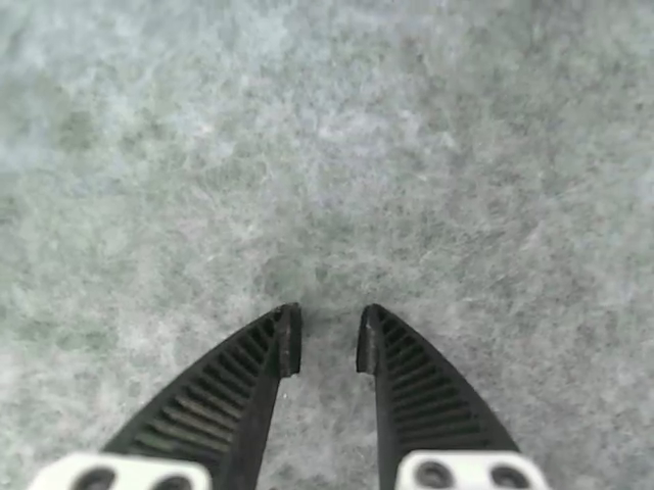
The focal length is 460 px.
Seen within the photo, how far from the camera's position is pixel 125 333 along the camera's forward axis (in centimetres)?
11.7

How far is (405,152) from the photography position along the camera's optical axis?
115mm

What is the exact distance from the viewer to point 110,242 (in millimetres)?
112

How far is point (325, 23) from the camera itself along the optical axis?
0.108 m

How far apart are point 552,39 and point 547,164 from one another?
0.030m

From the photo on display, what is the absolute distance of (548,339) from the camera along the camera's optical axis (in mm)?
129

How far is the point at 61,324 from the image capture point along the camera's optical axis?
0.115 metres

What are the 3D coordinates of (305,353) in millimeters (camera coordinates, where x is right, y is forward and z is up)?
(-8, 123, -29)

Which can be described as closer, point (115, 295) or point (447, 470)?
point (447, 470)

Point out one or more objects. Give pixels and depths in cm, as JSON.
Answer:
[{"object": "bench", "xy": [327, 153], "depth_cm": 11.4}]

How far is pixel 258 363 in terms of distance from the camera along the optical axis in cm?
9.9

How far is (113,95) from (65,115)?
0.039 feet

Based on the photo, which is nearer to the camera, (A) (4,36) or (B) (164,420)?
(B) (164,420)

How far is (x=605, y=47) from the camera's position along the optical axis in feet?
0.378

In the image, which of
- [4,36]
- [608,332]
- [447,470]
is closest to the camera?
[447,470]

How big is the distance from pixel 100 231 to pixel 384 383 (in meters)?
0.076

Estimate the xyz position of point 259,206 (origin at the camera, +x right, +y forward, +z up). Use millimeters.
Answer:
(-19, 114, 10)

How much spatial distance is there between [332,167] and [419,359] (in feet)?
0.166
